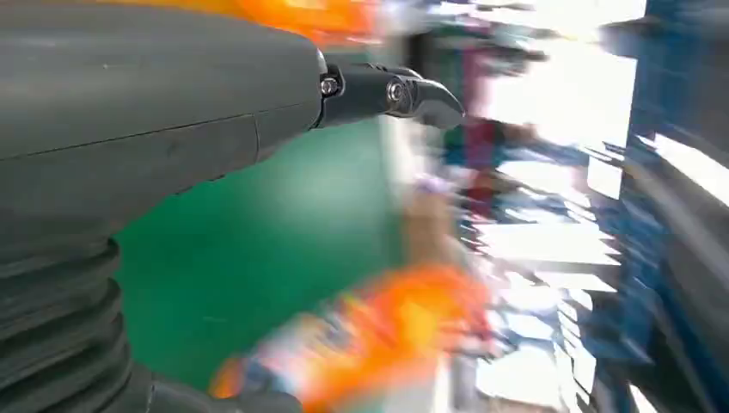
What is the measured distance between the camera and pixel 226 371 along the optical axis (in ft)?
1.320

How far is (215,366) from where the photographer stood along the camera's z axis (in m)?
0.388

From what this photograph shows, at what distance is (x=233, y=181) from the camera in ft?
1.409
